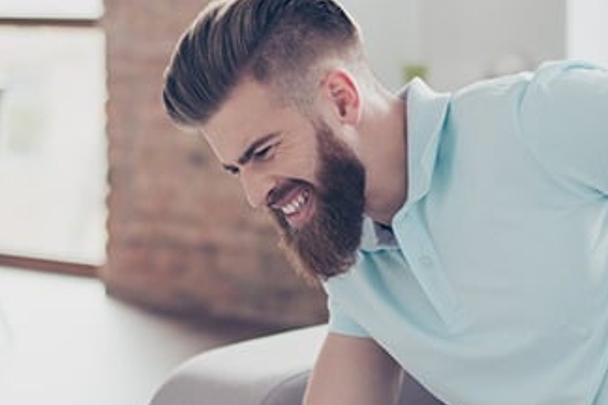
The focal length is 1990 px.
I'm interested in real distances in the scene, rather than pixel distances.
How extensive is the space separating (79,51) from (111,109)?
57 cm

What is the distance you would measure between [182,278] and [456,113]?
4484 millimetres

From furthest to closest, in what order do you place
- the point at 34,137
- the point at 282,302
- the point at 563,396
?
the point at 34,137, the point at 282,302, the point at 563,396

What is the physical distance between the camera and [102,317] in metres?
6.31

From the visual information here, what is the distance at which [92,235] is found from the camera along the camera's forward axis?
730 cm

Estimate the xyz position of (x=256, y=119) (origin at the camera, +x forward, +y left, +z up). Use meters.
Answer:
(2.02, 0.05, 0.08)

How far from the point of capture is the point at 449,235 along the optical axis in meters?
2.03

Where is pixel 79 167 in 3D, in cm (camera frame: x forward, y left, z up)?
(728, 82, 13)

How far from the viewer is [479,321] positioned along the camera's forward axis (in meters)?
2.02

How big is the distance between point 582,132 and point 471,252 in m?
0.17

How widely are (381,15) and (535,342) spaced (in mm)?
3916

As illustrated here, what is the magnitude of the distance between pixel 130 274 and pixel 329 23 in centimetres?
470

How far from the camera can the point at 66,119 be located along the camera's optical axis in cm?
725

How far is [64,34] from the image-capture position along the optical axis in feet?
23.5

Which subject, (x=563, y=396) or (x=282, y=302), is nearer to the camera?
(x=563, y=396)

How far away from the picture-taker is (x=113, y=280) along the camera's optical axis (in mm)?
6738

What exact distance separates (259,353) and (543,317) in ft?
1.74

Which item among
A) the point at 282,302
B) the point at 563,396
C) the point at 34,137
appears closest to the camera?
the point at 563,396

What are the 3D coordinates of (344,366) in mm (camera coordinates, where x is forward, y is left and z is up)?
(2161, -44, -179)

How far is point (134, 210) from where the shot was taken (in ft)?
21.8

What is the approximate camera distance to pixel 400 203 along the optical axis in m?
2.08

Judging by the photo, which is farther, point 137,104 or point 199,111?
point 137,104

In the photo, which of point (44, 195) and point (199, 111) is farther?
point (44, 195)
